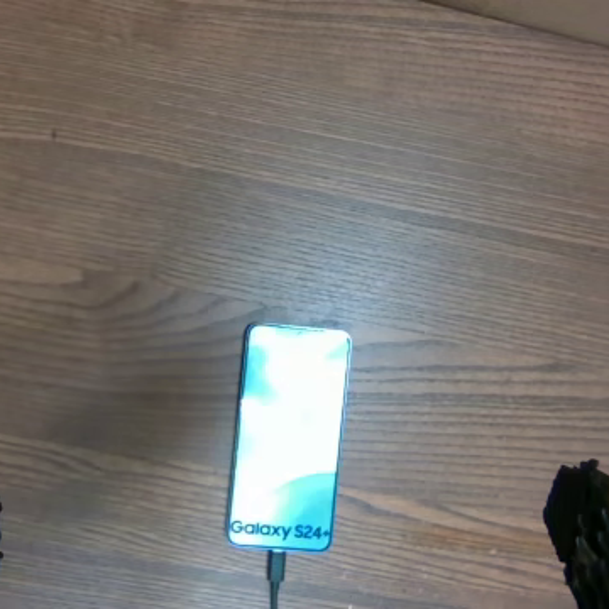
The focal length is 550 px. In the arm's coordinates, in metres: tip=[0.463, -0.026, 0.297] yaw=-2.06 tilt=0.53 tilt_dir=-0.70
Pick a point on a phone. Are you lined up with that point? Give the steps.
Phone: at (293, 379)
Spot straight below the gripper: (212, 377)
Gap right in the image ≈ 0.057 m
Gap up in the image ≈ -0.001 m
Image right, in the arm's axes = (cos(yaw), sin(yaw)) = (cos(-2.06), sin(-2.06)) = (-0.470, -0.883)
Image up, in the arm's axes = (-sin(yaw), cos(yaw)) = (0.883, -0.470)
Move = gap right × image right + gap up × image up = 0.057 × (-0.470, -0.883) + (-0.001) × (0.883, -0.470) = (-0.028, -0.050) m
Goal = tip + move = (0.463, -0.026) + (-0.028, -0.050) = (0.435, -0.076) m
Distance to move = √((-0.028)² + (-0.050)²) = 0.057 m
Lined up (within 0.02 m)? 0.057 ≥ 0.02, so no
